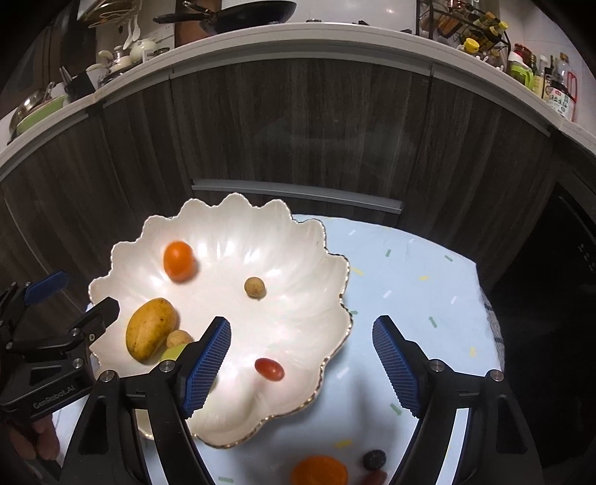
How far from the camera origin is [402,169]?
0.45 metres

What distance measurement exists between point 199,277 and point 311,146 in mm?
362

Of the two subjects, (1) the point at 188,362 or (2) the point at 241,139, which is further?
(2) the point at 241,139

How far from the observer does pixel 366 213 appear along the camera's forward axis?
0.55 metres

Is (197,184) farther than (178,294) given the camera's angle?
Yes

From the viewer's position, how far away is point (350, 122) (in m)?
0.41

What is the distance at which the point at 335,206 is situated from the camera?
1.813ft

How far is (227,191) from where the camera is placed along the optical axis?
586 millimetres

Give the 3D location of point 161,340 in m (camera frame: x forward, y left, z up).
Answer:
(0.190, 0.141, -0.084)

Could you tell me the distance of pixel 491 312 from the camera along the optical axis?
0.772 ft

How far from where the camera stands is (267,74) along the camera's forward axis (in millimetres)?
358

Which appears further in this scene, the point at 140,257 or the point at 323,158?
the point at 323,158

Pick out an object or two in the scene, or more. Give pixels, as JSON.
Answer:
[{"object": "dark knobbly berry", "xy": [374, 459]}]

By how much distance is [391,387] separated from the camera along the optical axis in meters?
0.19

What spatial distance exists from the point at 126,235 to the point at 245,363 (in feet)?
2.92

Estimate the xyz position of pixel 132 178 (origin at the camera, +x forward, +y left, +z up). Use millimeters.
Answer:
(625, 604, 284)

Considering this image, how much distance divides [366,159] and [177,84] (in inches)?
19.65

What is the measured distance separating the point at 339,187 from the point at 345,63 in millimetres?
288
